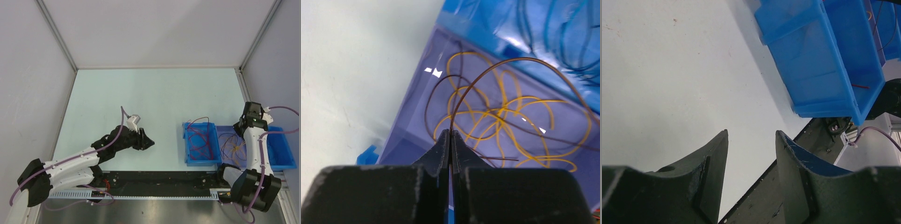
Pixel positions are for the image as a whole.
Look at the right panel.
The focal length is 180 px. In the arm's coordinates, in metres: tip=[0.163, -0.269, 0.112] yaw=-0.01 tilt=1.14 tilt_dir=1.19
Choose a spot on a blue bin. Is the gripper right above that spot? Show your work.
Blue bin: at (821, 60)
Going straight down, the gripper lands at: (700, 136)
Gap right in the image ≈ 0.140 m
Gap up in the image ≈ 0.105 m
Image right, in the arm's axes = (cos(yaw), sin(yaw)) = (cos(-0.01), sin(-0.01)) = (1.000, -0.010)
Image up, in the arm's axes = (-sin(yaw), cos(yaw)) = (0.010, 1.000)
Move = gap right × image right + gap up × image up = 0.140 × (1.000, -0.010) + 0.105 × (0.010, 1.000) = (0.141, 0.104) m
Target = tip + move = (0.163, -0.269) + (0.141, 0.104) = (0.304, -0.165) m
Length of the move = √(0.141² + 0.104²) = 0.175 m
Lined up (within 0.02 m)? 0.175 ≥ 0.02, so no
